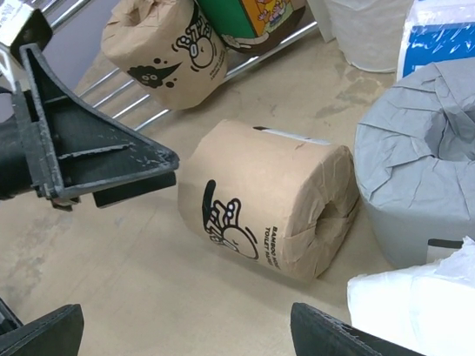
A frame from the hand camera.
How close are the fingertips to the tan-wrapped roll at (160, 43), distance-wise? In m, please. -> 0.322 m
is the printed tan paper towel roll at (268, 182) more right than the gripper fingers -> yes
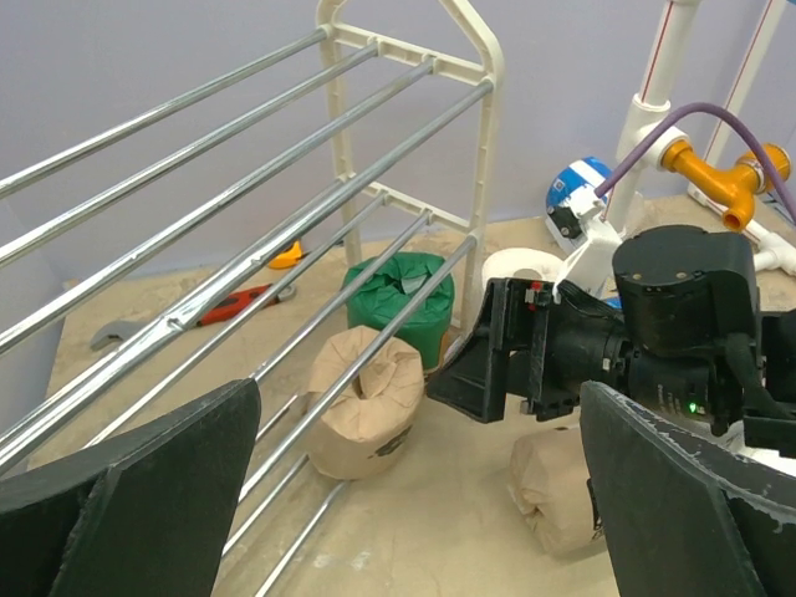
How close are the fingertips to the tan-wrapped roll at (552, 498), distance-wise? In m, please. -> 0.366 m
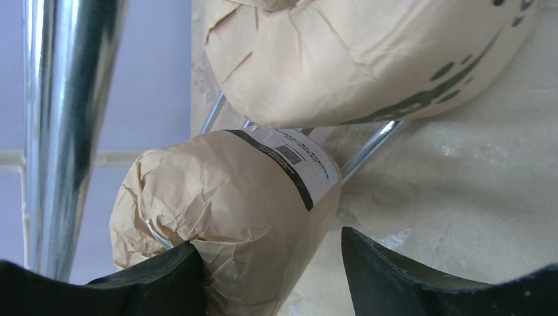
How close are the fingertips to the tan-wrapped roll at (235, 191), distance-wise? In m, please. -> 0.055 m
